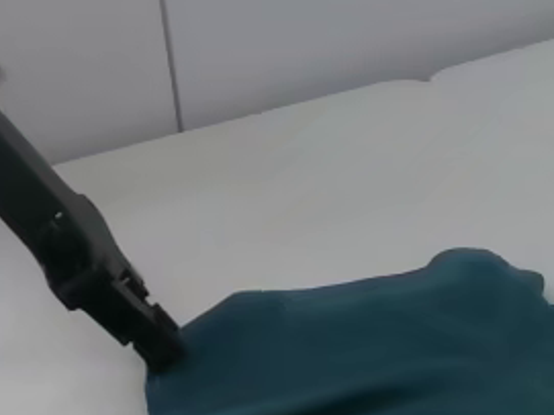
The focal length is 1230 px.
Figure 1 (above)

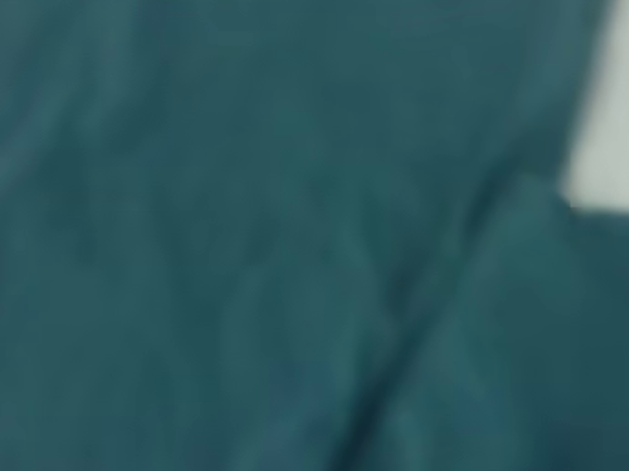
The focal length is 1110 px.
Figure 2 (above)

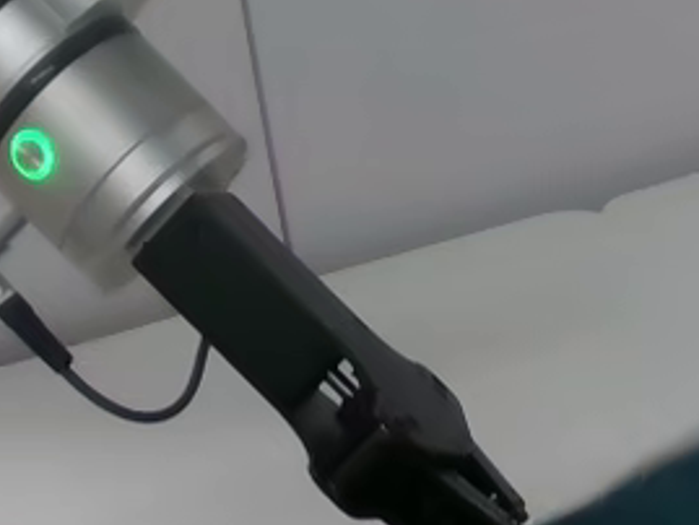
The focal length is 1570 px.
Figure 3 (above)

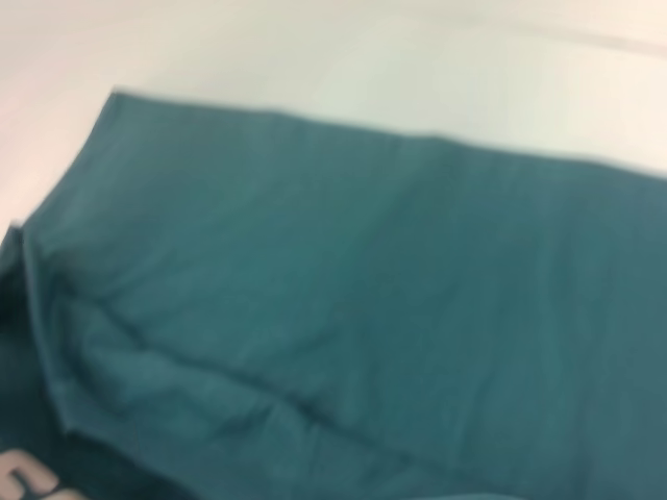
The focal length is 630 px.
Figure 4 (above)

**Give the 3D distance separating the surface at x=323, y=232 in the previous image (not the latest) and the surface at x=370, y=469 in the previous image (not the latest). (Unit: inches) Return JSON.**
{"result_in": 17.1}

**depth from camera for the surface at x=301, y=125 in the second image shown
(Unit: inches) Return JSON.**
{"result_in": 12.5}

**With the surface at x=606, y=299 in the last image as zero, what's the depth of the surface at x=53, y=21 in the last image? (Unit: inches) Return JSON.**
{"result_in": 14.4}

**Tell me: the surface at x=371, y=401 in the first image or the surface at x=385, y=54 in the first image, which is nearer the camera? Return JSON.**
{"result": "surface at x=371, y=401 in the first image"}

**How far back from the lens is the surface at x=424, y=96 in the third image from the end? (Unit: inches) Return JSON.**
{"result_in": 12.4}

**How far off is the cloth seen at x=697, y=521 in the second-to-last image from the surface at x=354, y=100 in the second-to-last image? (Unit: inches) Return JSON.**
{"result_in": 14.8}

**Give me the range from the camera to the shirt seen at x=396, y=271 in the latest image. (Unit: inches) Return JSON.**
{"result_in": 15.7}

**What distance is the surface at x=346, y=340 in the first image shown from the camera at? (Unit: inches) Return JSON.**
{"result_in": 22.3}

